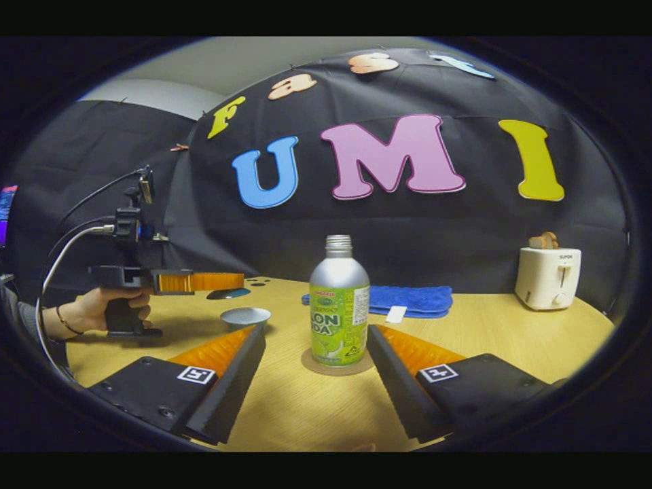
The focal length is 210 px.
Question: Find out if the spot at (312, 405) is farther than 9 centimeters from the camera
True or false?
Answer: true

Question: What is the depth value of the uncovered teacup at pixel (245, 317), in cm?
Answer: 29.2 centimeters

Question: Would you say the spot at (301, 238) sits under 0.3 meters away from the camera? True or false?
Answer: false

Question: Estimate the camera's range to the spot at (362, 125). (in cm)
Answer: 49.5 centimeters

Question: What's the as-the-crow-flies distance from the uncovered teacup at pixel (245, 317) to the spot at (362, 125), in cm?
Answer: 62.1 centimeters

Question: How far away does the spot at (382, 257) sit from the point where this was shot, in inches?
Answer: 22.0 inches

